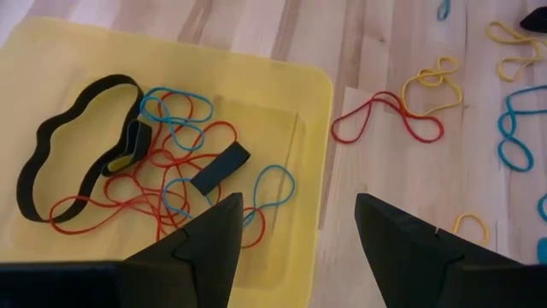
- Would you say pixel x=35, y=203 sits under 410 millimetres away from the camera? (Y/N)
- Y
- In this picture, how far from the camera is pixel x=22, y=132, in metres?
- About 0.253 metres from the camera.
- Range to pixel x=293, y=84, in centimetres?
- Looks like 25.6 centimetres.
